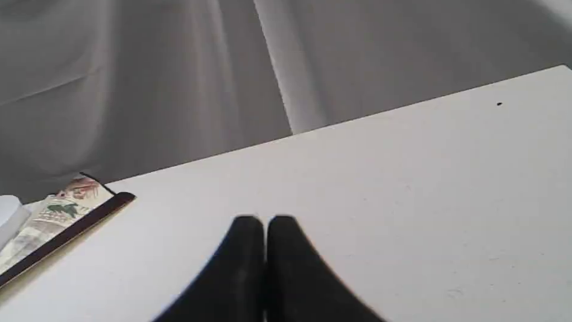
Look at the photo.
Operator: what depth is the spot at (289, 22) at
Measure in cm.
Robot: 127 cm
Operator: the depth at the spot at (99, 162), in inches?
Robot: 62 in
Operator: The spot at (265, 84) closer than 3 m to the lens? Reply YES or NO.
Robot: YES
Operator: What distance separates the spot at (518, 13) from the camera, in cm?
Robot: 118 cm
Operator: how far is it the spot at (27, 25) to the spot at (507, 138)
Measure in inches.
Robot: 51 in
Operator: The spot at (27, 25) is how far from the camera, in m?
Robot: 1.41 m
